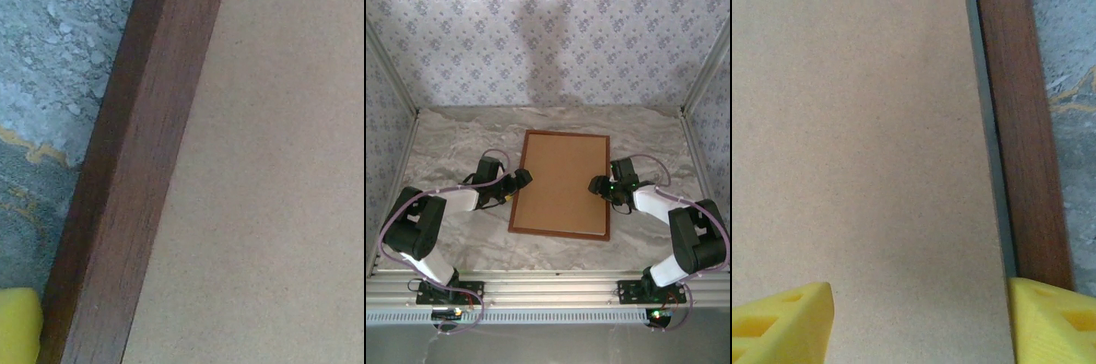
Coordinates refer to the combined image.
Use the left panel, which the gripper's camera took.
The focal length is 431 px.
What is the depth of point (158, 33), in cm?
10.0
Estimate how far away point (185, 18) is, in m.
0.11
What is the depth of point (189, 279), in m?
0.12
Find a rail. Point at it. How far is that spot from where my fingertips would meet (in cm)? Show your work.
Where the fingertips would meet: at (250, 313), depth: about 9.3 cm
Rail: at (125, 207), depth: about 9.7 cm
Ahead = object depth - fingertip depth = 9.7 - 9.3 = 0.4 cm
Right of the fingertips: about -2.9 cm
Down from the fingertips: about -2.3 cm
Total distance = sqrt(ahead^2 + right^2 + down^2) = sqrt(0.4^2 + (-2.9)^2 + (-2.3)^2) = 3.7 cm
